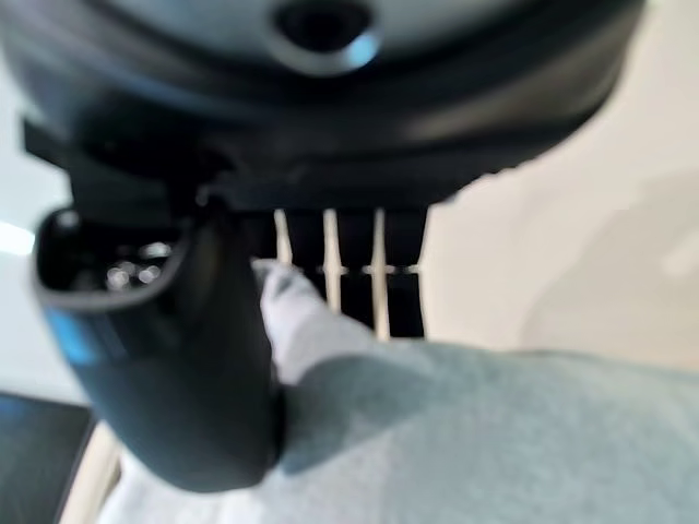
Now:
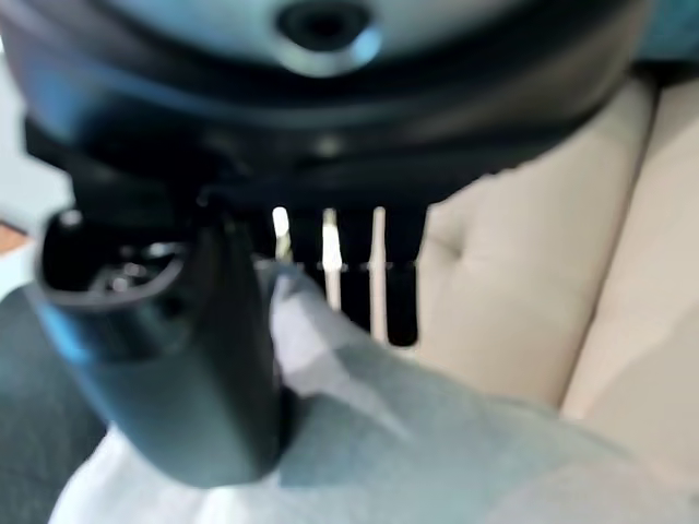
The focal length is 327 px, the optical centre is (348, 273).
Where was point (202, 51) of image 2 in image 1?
on the gripper
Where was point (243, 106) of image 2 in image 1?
on the gripper
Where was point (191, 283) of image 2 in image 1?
on the gripper
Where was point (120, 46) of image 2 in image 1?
on the gripper
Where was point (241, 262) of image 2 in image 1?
on the gripper
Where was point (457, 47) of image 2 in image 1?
on the gripper
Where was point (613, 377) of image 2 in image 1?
hidden
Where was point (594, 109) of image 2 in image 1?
on the gripper
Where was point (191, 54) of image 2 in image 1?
on the gripper
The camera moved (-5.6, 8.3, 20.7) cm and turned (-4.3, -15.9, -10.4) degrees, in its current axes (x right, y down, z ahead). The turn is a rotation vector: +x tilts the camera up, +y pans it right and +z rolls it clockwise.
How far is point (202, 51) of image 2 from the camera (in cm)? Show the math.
In image 1: it moves with the camera, so can't triangulate
Estimated depth ≈ 4.6 cm
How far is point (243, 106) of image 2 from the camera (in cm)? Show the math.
In image 1: it moves with the camera, so can't triangulate
Estimated depth ≈ 4.9 cm
